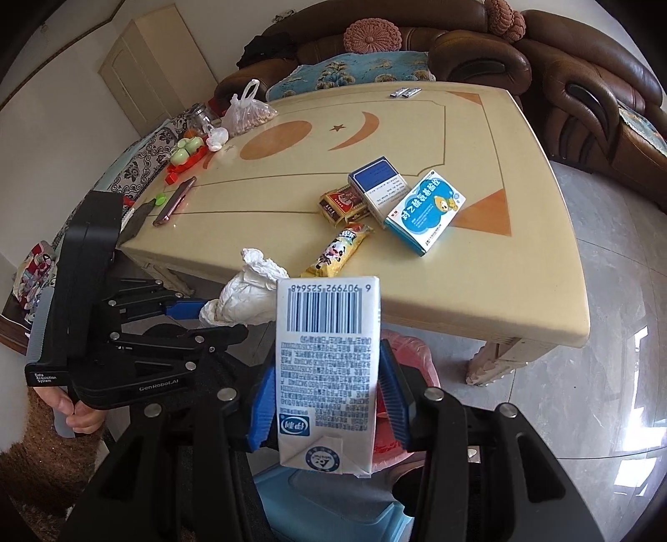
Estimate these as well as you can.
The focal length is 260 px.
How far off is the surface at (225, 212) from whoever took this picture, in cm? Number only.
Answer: 47.1
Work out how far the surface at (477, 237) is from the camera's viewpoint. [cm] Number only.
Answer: 28.3
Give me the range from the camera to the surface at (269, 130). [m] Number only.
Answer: 0.651
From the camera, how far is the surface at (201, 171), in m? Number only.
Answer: 0.647
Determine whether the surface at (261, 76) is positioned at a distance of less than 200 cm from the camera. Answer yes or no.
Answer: Yes.
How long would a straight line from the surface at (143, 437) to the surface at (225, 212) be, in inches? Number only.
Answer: 19.2
